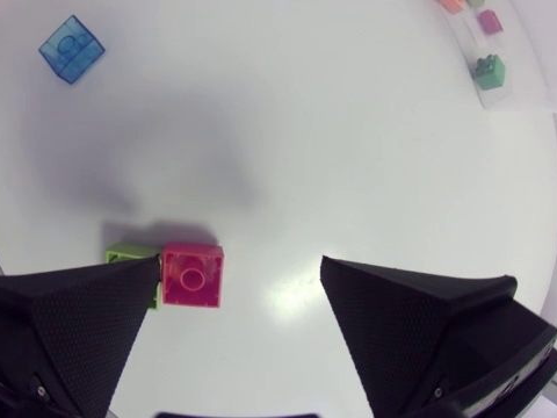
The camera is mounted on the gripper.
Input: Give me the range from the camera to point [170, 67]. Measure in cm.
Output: Looks like 13cm.
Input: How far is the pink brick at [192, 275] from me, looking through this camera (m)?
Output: The depth is 0.13m.
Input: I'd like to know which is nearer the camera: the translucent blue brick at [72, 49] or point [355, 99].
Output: The translucent blue brick at [72, 49] is the nearer one.
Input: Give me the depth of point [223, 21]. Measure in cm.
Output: 14cm or so.
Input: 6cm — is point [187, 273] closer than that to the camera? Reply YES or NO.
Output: NO
